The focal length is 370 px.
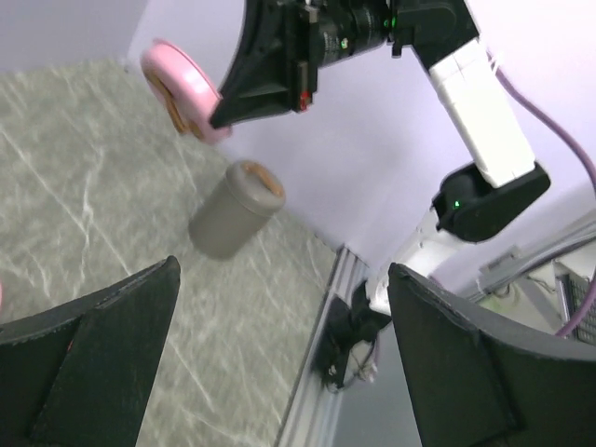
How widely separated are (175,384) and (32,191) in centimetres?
34.1

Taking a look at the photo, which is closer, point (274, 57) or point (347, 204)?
point (274, 57)

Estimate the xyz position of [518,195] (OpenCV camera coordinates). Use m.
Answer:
(0.267, -0.037, 0.436)

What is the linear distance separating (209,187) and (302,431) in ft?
1.599

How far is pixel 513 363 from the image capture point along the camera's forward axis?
0.206 ft

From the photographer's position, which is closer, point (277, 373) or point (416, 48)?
point (416, 48)

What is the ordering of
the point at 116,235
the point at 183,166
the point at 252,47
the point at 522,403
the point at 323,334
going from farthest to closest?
the point at 183,166 > the point at 323,334 > the point at 116,235 > the point at 252,47 > the point at 522,403

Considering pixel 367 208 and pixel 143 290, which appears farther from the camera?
pixel 367 208

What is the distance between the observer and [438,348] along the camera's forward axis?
96 millimetres

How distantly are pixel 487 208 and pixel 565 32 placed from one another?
1.418ft

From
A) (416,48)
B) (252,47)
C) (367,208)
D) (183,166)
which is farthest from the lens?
(367,208)

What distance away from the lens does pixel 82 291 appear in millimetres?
478

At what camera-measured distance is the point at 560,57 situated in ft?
2.137

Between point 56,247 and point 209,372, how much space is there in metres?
0.273

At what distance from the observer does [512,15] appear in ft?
2.085

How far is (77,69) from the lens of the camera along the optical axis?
28.66 inches

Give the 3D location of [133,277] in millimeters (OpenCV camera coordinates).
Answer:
(-54, 17, 120)

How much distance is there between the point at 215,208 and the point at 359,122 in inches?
15.37

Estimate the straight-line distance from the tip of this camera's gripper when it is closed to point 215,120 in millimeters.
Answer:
228

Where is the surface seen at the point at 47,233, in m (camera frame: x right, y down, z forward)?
(-0.342, 0.010, 0.495)

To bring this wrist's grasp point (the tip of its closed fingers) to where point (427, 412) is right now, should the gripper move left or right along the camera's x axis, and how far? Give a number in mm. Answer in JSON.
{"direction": "right", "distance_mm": 43}

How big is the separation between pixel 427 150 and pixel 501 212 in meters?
0.369

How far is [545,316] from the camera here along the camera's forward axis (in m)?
0.863

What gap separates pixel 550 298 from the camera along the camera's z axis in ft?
2.776

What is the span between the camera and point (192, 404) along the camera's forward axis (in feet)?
1.574

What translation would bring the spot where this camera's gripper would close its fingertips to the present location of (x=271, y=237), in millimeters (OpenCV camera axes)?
(-49, 7, 647)

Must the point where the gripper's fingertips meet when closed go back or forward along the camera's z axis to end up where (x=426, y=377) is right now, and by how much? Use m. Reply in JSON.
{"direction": "back", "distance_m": 0.045}
